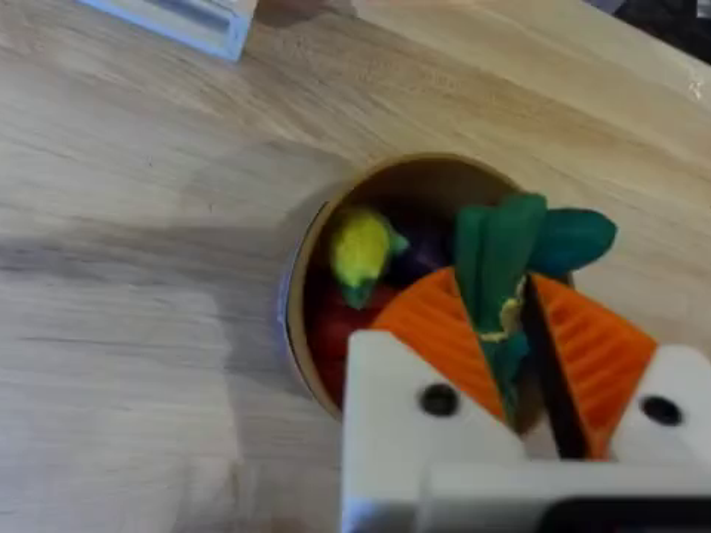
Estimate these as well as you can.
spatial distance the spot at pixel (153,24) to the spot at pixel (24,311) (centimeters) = 16.4
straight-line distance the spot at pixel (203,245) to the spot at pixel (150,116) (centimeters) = 7.5
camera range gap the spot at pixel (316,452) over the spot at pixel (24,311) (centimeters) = 4.3
